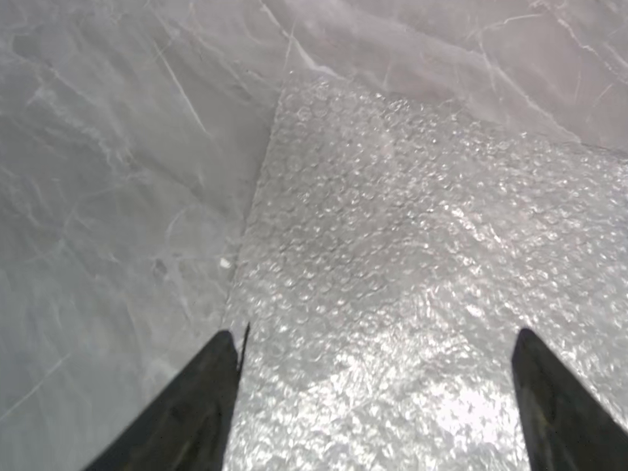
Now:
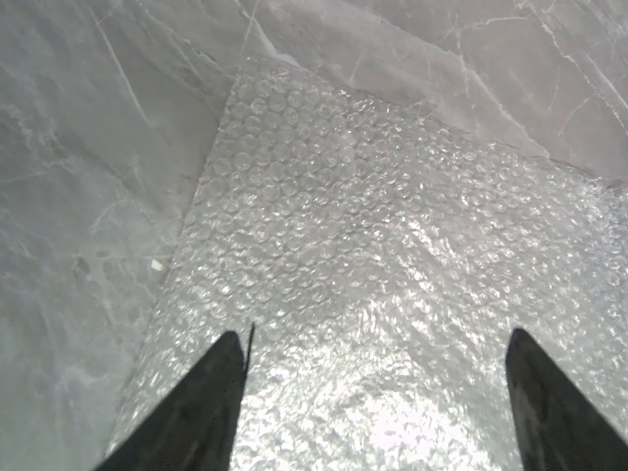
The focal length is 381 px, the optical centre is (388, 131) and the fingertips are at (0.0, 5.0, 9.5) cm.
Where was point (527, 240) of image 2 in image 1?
[568, 221]
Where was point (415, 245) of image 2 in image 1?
[461, 232]
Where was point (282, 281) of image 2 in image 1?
[339, 272]
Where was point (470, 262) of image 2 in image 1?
[515, 246]
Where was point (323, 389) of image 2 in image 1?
[387, 374]
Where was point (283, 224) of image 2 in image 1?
[335, 219]
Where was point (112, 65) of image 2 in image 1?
[174, 87]
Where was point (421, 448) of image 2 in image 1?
[488, 431]
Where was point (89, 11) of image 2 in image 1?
[152, 42]
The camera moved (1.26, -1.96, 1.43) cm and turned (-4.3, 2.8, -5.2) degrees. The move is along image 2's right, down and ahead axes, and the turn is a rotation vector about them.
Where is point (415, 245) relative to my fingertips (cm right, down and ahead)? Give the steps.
In image 1: (461, 232)
Lens distortion: small
With the camera's turn undone = (461, 232) rotated by (4.3, -2.8, 5.2) degrees = (433, 207)
Disparity in y = 207 - 245 = -38 px
Pixels from centre = 207 - 131 = 76 px
Depth = (focal length * move down - pixels from centre * move ahead) / disparity = (381 * (-1.96) - 76 * 1.43) / (-38) = (-746.76 - 108.68) / (-38) = -855.44 / (-38) = 22.5 cm
Right of the camera: about 1.6 cm
Down from the camera: about 6.3 cm
From the fingertips = (right, down, depth) - fingertips = (1.6, 6.3, 22.5) - (0.0, 5.0, 9.5) = (1.6, 1.3, 13.0) cm
Between the fingers? no
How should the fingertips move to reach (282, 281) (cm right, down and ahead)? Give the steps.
In image 1: (339, 272)
Lens distortion: small
With the camera's turn undone = (339, 272) rotated by (4.3, -2.8, 5.2) degrees = (310, 236)
Disparity in y = 236 - 281 = -45 px
Pixels from centre = 236 - 131 = 105 px
Depth = (focal length * move down - pixels from centre * move ahead) / disparity = (381 * (-1.96) - 105 * 1.43) / (-45) = (-746.76 - 150.15) / (-45) = -896.91 / (-45) = 19.9 cm
Right of the camera: about -5.5 cm
Down from the camera: about 7.3 cm
From the fingertips = (right, down, depth) - fingertips = (-5.5, 7.3, 19.9) - (0.0, 5.0, 9.5) = (-5.5, 2.3, 10.4) cm
Between the fingers? no
